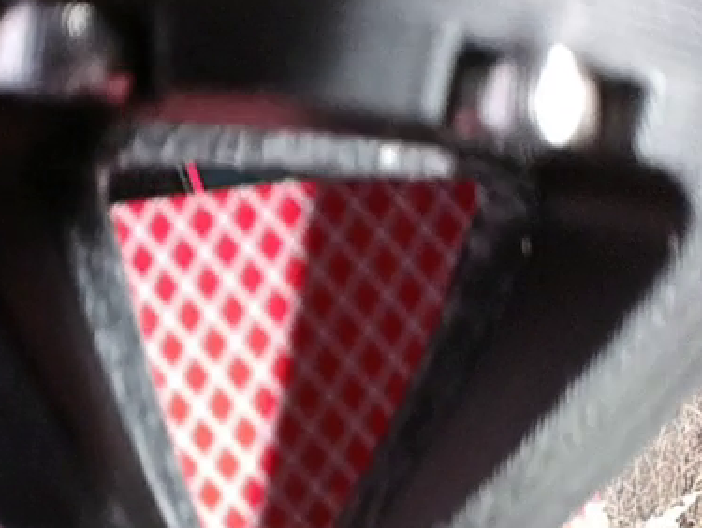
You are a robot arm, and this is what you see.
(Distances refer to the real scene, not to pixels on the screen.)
- point-to-point distance the spot at (646, 410)–the spot at (547, 410): 0.7 cm
- the spot at (678, 332) camera distance: 3.5 cm
- distance from camera to the spot at (291, 25): 3.0 cm
- the spot at (547, 410) distance from viewpoint: 3.8 cm
- depth to the spot at (646, 410): 3.8 cm
- the spot at (83, 343) camera depth: 3.7 cm
- depth reading for the spot at (25, 326): 3.1 cm
